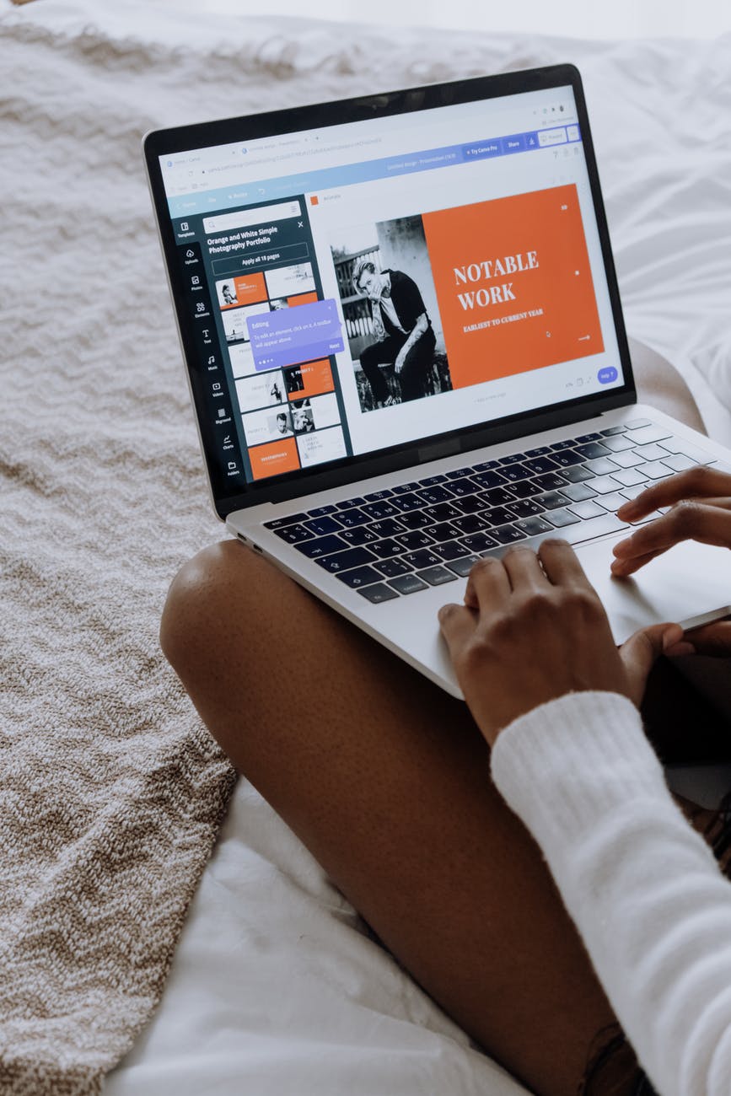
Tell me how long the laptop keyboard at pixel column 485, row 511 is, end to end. roughly 263 millimetres
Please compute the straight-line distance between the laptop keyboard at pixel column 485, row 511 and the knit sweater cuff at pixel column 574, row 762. roughly 274 millimetres
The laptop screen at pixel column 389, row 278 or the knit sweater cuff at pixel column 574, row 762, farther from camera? the laptop screen
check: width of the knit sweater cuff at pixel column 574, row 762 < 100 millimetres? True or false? true
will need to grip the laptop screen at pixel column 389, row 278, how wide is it roughly 276 millimetres
